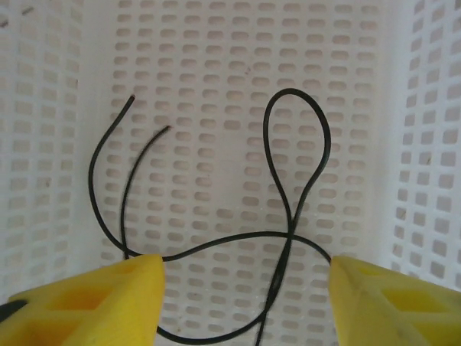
From the end effector fingertips to the white perforated plastic basket at [390, 54] it is 15.3 centimetres.
